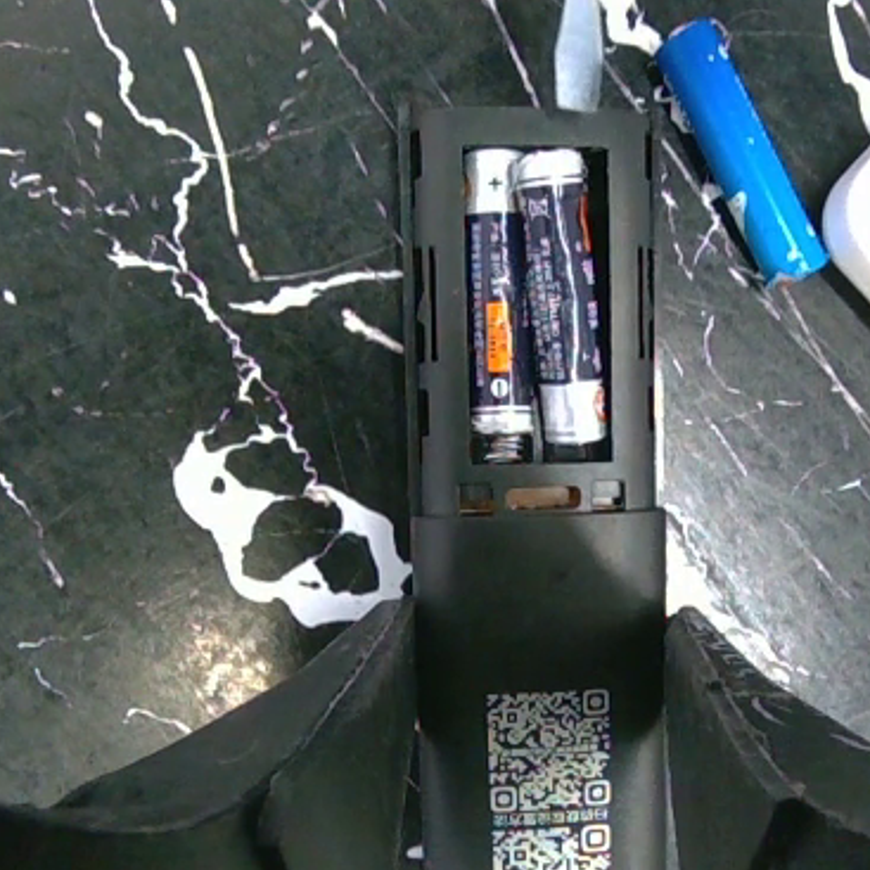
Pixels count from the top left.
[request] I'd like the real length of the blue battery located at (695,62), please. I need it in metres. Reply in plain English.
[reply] At full length, the blue battery located at (695,62) measures close to 0.043 m.
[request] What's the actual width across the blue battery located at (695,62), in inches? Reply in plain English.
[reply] The real-world width of the blue battery located at (695,62) is close to 0.4 in.
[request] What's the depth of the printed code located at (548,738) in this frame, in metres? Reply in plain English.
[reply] The printed code located at (548,738) lies at roughly 0.135 m from the camera.
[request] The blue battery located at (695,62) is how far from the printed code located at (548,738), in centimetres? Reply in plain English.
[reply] The distance of the printed code located at (548,738) from the blue battery located at (695,62) is about 10.6 cm.
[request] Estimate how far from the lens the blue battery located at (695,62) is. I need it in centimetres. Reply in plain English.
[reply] The blue battery located at (695,62) lies at roughly 14.4 cm from the camera.
